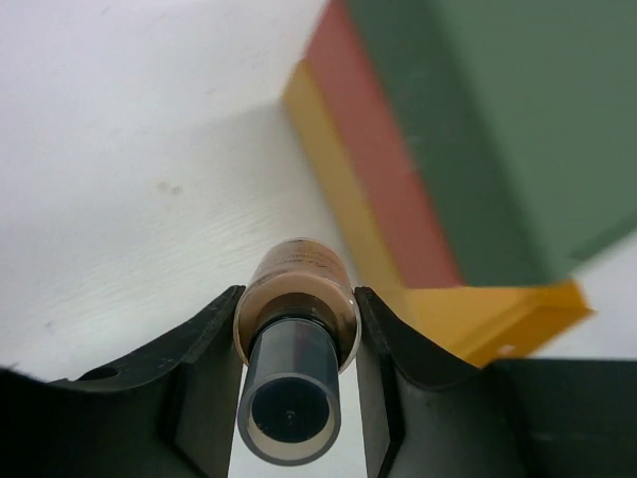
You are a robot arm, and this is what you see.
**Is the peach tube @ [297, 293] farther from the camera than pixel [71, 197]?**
no

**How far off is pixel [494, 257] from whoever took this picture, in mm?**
About 214 mm from the camera.

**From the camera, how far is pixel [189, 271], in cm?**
35 cm or so.

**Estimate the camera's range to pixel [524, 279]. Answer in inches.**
Approximately 8 in.

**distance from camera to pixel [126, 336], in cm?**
It's roughly 33 cm from the lens.

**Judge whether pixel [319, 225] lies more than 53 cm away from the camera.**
no

